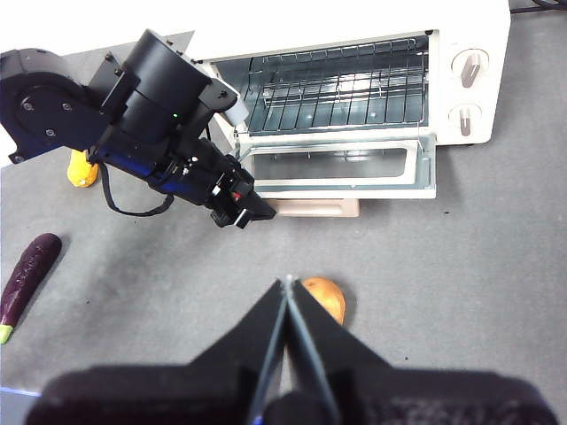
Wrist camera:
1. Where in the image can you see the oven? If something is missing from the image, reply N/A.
(469, 53)
